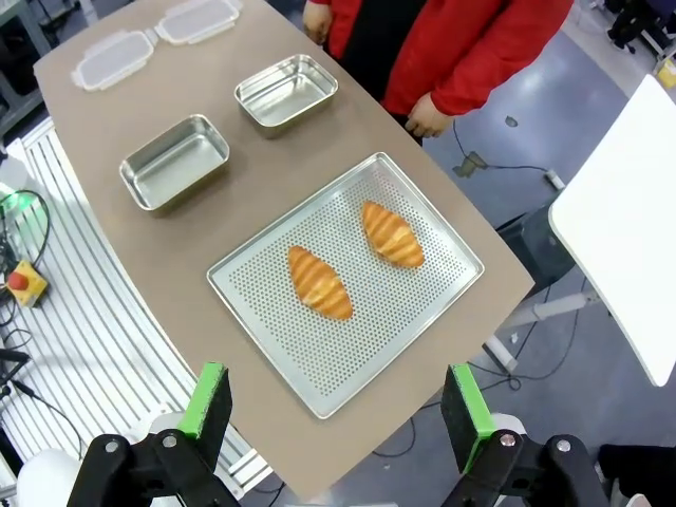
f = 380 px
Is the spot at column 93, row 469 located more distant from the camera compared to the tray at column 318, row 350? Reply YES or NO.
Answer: NO.
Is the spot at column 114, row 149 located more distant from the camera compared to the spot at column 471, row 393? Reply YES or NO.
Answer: YES.
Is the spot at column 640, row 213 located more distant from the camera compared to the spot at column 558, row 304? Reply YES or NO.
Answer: NO.
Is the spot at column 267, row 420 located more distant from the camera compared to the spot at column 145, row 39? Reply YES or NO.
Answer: NO.
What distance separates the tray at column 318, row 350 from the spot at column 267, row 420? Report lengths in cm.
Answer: 14.3
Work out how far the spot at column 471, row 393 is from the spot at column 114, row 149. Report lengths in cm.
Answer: 77.4
